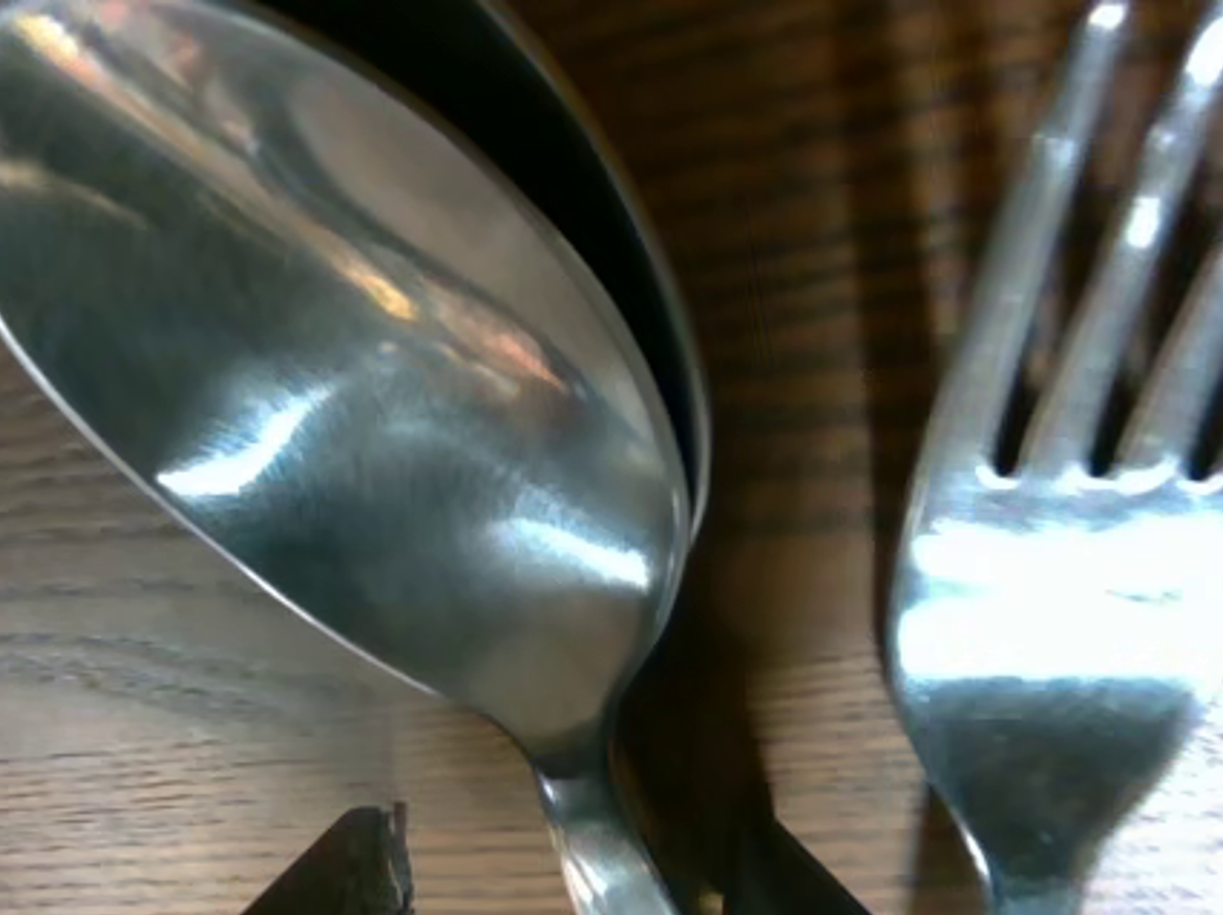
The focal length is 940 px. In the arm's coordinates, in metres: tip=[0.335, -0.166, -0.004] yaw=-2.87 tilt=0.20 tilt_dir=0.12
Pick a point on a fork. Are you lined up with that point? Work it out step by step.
Fork: pixel (1069, 565)
Going straight down, the gripper lands at: (553, 846)
Gap right in the picture ≈ 0.041 m
Gap up in the picture ≈ 0.036 m
Picture right, in the arm's axes = (cos(yaw), sin(yaw)) = (cos(-2.87), sin(-2.87)) = (-0.963, -0.268)
Picture up, in the arm's axes = (-sin(yaw), cos(yaw)) = (0.268, -0.963)
Move = gap right * picture right + gap up * picture up = 0.041 * (-0.963, -0.268) + 0.036 * (0.268, -0.963) = (-0.030, -0.046) m
Goal = tip + move = (0.335, -0.166) + (-0.030, -0.046) = (0.305, -0.212) m
Distance to move = sqrt((-0.030)^2 + (-0.046)^2) = 0.055 m
Lined up (within 0.02 m)? 0.055 >= 0.02, so no
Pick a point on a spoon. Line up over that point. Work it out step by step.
Spoon: pixel (289, 300)
Going straight down, the gripper lands at: (553, 846)
Gap right in the picture ≈ -0.021 m
Gap up in the picture ≈ 0.056 m
Picture right, in the arm's axes = (cos(yaw), sin(yaw)) = (cos(-2.87), sin(-2.87)) = (-0.963, -0.268)
Picture up, in the arm's axes = (-sin(yaw), cos(yaw)) = (0.268, -0.963)
Move = gap right * picture right + gap up * picture up = -0.021 * (-0.963, -0.268) + 0.056 * (0.268, -0.963) = (0.035, -0.048) m
Goal = tip + move = (0.335, -0.166) + (0.035, -0.048) = (0.370, -0.214) m
Distance to move = sqrt(0.035^2 + (-0.048)^2) = 0.059 m
Lined up to begin with (within 0.02 m)? 0.059 >= 0.02, so no
